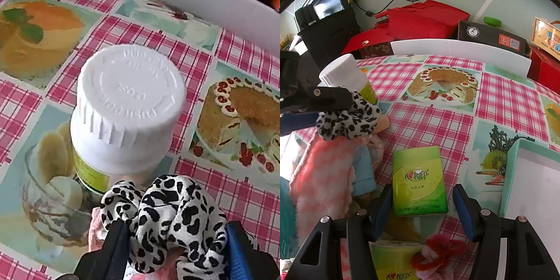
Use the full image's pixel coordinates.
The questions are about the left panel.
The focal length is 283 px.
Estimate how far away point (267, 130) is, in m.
0.264
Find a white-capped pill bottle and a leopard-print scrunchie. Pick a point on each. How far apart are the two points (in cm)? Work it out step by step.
White-capped pill bottle: at (124, 116), depth ≈ 11.4 cm
Leopard-print scrunchie: at (175, 231), depth ≈ 10.7 cm
Gap in the image plane ≈ 5.0 cm
Depth gap = 11.4 - 10.7 = 0.7 cm
Total distance = √(gap in the image plane² + depth gap²) = √(5.0² + 0.7²) = 5.0 cm
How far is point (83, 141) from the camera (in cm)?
13.6
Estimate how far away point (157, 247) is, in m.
0.109
